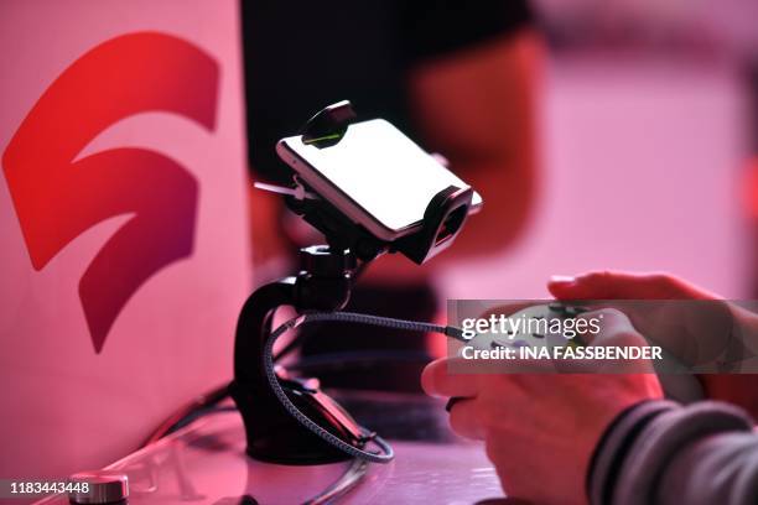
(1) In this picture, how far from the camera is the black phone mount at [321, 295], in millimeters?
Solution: approximately 845 mm
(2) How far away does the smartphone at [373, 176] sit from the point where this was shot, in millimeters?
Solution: approximately 857 mm
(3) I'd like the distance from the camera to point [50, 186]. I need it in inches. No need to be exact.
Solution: approximately 33 in
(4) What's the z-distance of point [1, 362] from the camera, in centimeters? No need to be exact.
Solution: approximately 82 cm
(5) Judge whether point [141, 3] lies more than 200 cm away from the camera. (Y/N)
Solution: N
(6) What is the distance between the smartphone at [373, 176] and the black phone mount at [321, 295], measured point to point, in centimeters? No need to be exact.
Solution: approximately 8 cm
